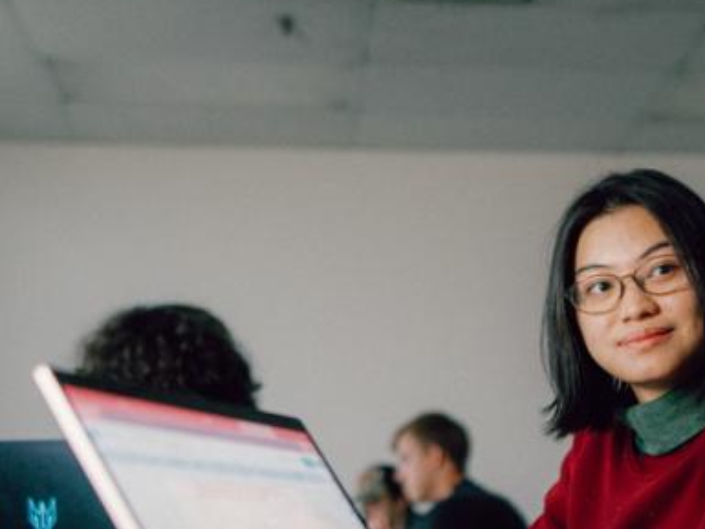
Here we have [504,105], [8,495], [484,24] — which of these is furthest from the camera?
[504,105]

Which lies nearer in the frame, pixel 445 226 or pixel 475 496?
pixel 475 496

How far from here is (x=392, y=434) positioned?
20.7 ft

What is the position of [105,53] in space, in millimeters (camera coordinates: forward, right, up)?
(5327, -891, 758)

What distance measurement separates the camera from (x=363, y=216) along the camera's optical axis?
21.4 ft

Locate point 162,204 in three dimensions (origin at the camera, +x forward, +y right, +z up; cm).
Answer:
(650, -85, 27)

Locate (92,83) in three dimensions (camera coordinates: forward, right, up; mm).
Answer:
(5735, -1010, 702)

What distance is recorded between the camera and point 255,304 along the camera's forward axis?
6.44m

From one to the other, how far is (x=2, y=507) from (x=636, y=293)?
984mm

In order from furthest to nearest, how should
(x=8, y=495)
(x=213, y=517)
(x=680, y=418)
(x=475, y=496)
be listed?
(x=475, y=496) > (x=8, y=495) > (x=680, y=418) > (x=213, y=517)

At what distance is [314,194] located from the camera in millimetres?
6511

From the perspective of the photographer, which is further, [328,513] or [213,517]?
[328,513]

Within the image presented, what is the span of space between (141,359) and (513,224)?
171 inches

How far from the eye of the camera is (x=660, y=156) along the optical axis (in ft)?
21.3

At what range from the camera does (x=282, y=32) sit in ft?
16.6

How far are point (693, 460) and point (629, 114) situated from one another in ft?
14.9

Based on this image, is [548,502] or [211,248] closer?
[548,502]

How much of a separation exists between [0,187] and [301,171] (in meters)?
1.33

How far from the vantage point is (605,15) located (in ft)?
15.9

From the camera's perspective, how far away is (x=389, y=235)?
650 centimetres

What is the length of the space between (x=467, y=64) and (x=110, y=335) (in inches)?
127

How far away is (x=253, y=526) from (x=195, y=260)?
5.55 m

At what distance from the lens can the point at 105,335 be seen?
2.39m
